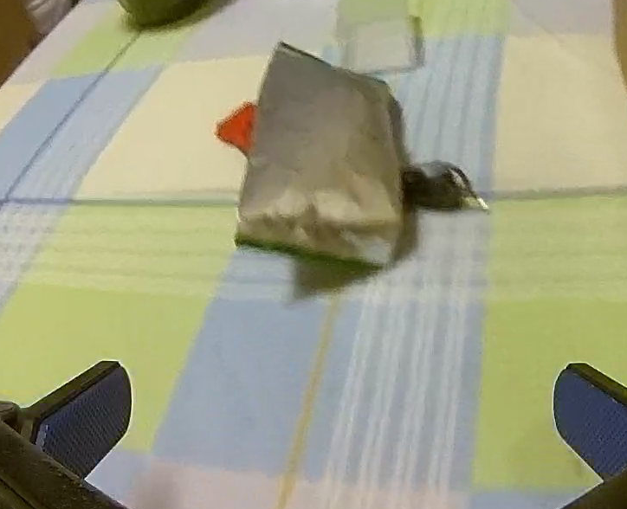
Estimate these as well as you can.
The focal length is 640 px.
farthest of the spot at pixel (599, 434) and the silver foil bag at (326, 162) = The silver foil bag at (326, 162).
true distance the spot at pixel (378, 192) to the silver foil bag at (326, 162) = 1.2 inches.
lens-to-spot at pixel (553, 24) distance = 17.8 inches.
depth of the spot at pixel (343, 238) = 12.6 inches.
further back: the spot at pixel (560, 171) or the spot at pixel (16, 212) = The spot at pixel (16, 212).
